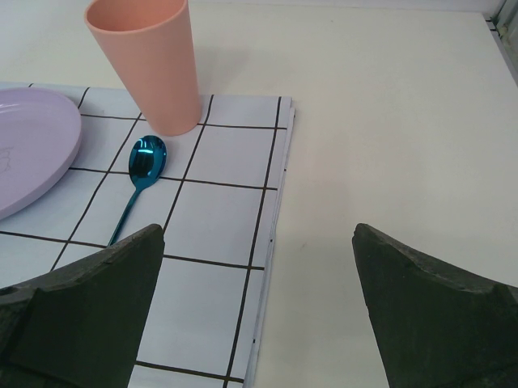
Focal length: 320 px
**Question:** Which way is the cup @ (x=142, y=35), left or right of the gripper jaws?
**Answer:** Left.

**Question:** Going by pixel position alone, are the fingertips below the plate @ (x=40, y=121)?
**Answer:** Yes.

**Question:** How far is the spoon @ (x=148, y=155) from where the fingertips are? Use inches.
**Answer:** About 7.8 in.

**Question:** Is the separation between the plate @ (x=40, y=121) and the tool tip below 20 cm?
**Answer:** No.

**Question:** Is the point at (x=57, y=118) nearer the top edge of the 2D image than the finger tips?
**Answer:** Yes.

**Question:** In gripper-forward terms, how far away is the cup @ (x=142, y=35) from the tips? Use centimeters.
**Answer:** About 17.3 cm.

